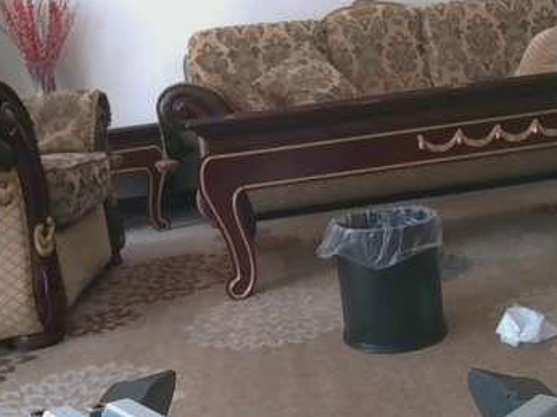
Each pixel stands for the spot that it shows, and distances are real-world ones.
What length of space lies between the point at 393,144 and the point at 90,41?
249.6 centimetres

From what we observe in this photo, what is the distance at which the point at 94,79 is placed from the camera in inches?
141.22

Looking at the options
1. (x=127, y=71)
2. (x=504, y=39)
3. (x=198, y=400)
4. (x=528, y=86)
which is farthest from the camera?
(x=127, y=71)

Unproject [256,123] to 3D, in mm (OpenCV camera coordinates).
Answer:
(-55, -217, 1641)

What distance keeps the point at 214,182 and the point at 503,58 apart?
7.554 feet

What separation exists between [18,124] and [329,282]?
2.996ft

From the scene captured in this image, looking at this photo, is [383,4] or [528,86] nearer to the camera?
[528,86]

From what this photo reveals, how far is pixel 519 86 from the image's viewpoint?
5.496 feet

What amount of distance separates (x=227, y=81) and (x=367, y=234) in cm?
190.8

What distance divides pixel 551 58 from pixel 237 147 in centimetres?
200.4

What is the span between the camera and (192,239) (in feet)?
9.025

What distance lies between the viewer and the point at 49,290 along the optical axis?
1.574 m

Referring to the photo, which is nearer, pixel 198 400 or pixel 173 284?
pixel 198 400

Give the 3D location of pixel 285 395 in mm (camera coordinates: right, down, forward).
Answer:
(13, 343, 1150)

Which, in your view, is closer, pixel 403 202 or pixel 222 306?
pixel 222 306

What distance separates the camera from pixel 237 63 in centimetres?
339.2

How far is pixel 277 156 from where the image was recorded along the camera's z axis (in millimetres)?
1732

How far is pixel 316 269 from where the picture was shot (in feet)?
6.468

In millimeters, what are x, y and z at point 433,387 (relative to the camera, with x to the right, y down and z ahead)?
(274, 315, 1098)

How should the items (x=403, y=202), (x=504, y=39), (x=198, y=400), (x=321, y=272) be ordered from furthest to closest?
(x=504, y=39)
(x=403, y=202)
(x=321, y=272)
(x=198, y=400)

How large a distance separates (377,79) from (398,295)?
235.0 cm

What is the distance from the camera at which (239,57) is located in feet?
11.154

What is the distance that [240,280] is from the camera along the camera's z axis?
178.0cm
